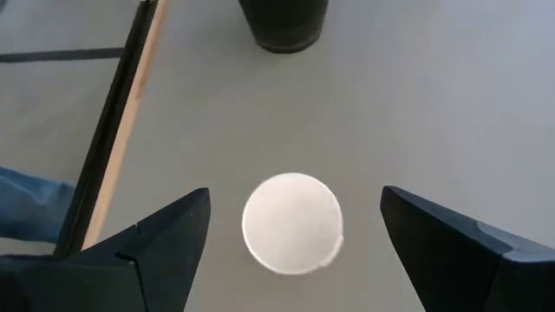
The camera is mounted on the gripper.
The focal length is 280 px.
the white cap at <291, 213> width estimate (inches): 1.7
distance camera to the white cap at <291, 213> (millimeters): 125
